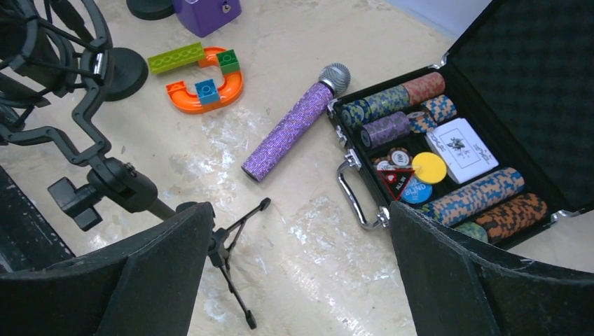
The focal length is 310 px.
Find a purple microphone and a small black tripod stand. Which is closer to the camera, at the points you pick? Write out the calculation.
Purple microphone: at (298, 120), depth ≈ 46.1 cm
Small black tripod stand: at (219, 252), depth ≈ 33.3 cm
Compare the depths: 33.3 < 46.1
Closer: small black tripod stand
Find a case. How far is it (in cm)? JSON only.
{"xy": [514, 68], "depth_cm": 42.9}
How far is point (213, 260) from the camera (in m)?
0.330
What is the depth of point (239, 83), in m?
0.517
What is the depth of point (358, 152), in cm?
43.8
